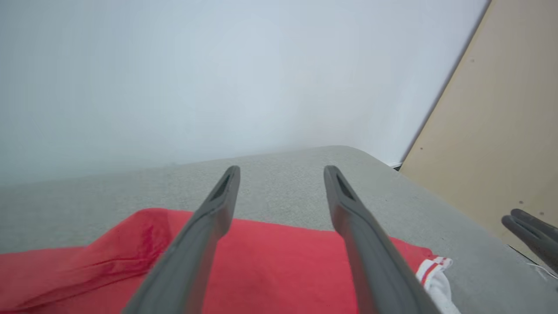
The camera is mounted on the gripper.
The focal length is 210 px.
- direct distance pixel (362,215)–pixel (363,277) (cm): 1.9
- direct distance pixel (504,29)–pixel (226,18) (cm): 85.7
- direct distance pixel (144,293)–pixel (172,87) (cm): 43.7
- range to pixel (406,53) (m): 0.745
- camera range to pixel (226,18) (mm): 411
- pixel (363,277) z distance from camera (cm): 6.1
